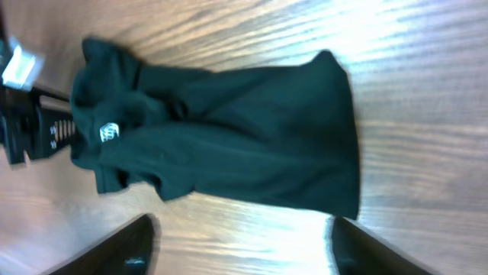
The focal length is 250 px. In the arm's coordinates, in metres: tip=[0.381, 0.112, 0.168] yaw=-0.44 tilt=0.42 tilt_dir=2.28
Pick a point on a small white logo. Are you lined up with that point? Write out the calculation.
Small white logo: at (109, 131)
Spot straight below the gripper: (305, 133)
Offset right in the picture ≈ -0.238 m
Offset up in the picture ≈ -0.016 m
Picture right, in the arm's axes = (cos(yaw), sin(yaw)) = (cos(-0.44), sin(-0.44)) = (0.905, -0.426)
Picture up, in the arm's axes = (-sin(yaw), cos(yaw)) = (0.426, 0.905)
Move = offset right × picture right + offset up × picture up = -0.238 × (0.905, -0.426) + (-0.016) × (0.426, 0.905) = (-0.222, 0.087) m
Goal = tip + move = (0.381, 0.112) + (-0.222, 0.087) = (0.159, 0.199) m
Length of the move = √((-0.222)² + 0.087²) = 0.238 m
Lined up (within 0.02 m)? 0.238 ≥ 0.02, so no
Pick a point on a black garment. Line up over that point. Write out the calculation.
Black garment: at (241, 134)
Spot straight below the gripper: (305, 133)
Offset right in the picture ≈ -0.063 m
Offset up in the picture ≈ -0.005 m
Picture right, in the arm's axes = (cos(yaw), sin(yaw)) = (cos(-0.44), sin(-0.44)) = (0.905, -0.426)
Picture up, in the arm's axes = (-sin(yaw), cos(yaw)) = (0.426, 0.905)
Move = offset right × picture right + offset up × picture up = -0.063 × (0.905, -0.426) + (-0.005) × (0.426, 0.905) = (-0.059, 0.022) m
Goal = tip + move = (0.381, 0.112) + (-0.059, 0.022) = (0.322, 0.134) m
Length of the move = √((-0.059)² + 0.022²) = 0.063 m
Lined up to begin with (within 0.02 m)? 0.063 ≥ 0.02, so no
